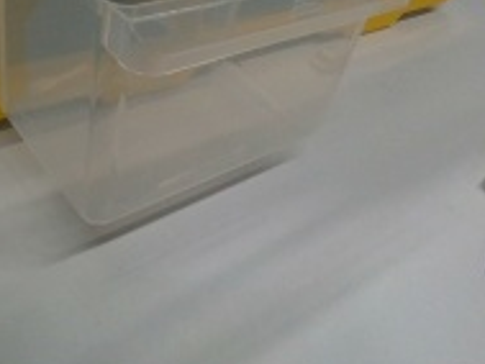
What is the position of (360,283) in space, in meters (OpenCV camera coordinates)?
(0.043, 0.038, 0.222)

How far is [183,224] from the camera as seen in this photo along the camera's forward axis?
8.74 inches

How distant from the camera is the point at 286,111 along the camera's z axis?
0.700 ft

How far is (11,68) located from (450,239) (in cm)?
19.1

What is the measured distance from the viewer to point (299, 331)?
19.9cm

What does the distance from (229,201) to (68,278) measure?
0.077 m

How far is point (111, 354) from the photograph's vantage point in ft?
0.574

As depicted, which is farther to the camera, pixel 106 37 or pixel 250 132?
pixel 250 132

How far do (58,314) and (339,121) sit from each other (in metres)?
0.183

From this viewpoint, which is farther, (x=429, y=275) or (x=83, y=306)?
(x=429, y=275)

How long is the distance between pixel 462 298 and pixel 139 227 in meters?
0.126

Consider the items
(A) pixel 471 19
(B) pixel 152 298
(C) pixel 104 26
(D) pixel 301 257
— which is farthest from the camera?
(A) pixel 471 19

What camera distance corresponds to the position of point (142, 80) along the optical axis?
14.9 centimetres

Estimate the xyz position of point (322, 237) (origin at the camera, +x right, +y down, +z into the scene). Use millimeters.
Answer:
(31, 22, 235)

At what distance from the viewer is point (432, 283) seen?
23.0 centimetres

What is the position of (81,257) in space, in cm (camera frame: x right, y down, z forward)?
(-5.9, 2.7, 19.8)

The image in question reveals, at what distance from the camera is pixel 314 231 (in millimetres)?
236

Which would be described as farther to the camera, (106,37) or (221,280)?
(221,280)

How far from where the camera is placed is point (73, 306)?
184mm

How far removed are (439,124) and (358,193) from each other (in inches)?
3.60

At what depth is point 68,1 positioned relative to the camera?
138 mm

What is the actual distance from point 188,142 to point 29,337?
0.261 ft

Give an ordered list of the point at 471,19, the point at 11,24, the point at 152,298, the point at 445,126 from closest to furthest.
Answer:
the point at 11,24 → the point at 152,298 → the point at 445,126 → the point at 471,19
